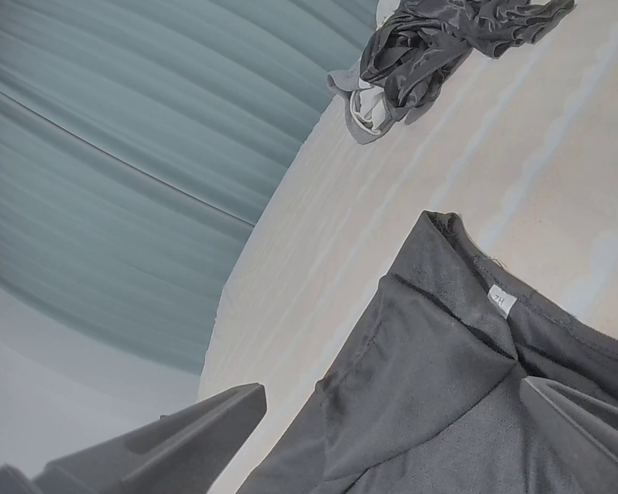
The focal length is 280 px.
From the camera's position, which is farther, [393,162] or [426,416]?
[393,162]

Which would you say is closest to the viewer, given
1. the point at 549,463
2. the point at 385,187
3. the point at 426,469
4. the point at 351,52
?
the point at 549,463

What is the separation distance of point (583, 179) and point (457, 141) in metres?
0.139

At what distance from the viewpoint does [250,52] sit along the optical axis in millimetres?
1299

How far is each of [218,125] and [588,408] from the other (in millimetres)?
1703

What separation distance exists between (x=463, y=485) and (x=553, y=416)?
7.5 centimetres

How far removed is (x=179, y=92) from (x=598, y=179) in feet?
5.686

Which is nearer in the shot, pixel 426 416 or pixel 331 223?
pixel 426 416

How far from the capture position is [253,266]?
98.5 cm

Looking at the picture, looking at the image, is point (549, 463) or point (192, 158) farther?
point (192, 158)

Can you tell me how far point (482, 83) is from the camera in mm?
223

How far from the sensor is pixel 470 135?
0.212 meters

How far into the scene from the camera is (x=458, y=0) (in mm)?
265

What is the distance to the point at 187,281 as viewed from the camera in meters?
1.943

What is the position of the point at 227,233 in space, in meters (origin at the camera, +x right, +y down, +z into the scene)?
(-0.522, -0.086, 1.795)

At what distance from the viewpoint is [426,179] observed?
24.9 cm

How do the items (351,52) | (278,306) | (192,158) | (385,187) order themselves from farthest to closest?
(192,158), (351,52), (278,306), (385,187)

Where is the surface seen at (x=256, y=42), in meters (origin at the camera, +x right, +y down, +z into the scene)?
(-0.325, -1.039, 1.276)

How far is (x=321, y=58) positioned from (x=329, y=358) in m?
1.529

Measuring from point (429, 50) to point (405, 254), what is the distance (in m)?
0.273

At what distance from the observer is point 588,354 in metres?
0.073

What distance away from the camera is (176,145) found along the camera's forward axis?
151.5 cm

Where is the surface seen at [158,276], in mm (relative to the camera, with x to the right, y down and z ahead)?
(-1056, 200, 1905)
